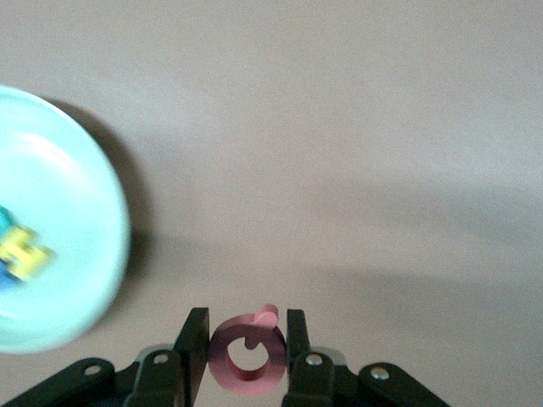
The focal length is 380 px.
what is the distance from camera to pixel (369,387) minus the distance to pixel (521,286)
roughly -0.173 meters
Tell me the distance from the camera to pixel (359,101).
roughly 0.269 meters
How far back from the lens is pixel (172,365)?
roughly 0.113 meters
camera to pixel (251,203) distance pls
roughly 0.285 meters
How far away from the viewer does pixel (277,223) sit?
roughly 0.285 meters
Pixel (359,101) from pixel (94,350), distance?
roughly 0.292 meters
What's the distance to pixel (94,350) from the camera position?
roughly 0.311 meters
